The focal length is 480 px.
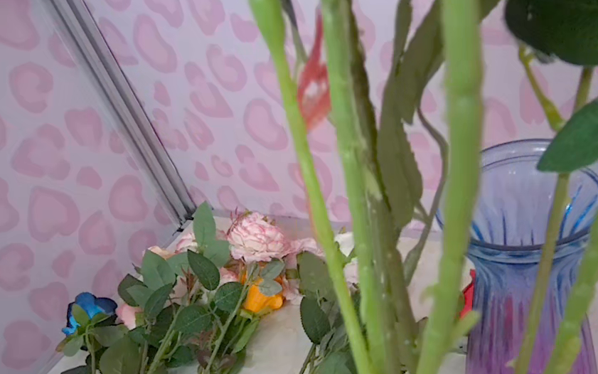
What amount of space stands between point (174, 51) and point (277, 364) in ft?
1.38

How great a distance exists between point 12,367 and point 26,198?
0.721ft

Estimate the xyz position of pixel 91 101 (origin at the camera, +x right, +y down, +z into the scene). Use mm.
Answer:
(-296, -107, 789)

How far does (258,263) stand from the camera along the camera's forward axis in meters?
0.56

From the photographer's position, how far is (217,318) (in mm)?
542

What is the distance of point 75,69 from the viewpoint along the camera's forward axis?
77.1 cm

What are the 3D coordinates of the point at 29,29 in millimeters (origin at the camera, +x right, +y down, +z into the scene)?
(-340, -180, 726)

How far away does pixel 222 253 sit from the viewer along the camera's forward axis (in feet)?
1.96

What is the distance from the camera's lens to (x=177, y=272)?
61.8 centimetres

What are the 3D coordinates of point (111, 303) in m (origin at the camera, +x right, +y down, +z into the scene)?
(-0.239, 0.146, 0.643)

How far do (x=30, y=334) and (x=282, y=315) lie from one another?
38.8 centimetres

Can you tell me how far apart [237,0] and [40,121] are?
0.33m

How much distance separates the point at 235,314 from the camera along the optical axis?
54.1 centimetres

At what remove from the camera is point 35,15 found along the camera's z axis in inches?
28.81

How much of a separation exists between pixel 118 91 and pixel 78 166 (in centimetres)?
12.0

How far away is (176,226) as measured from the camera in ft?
2.97

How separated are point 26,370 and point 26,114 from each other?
0.33 metres

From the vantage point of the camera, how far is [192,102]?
0.75 m
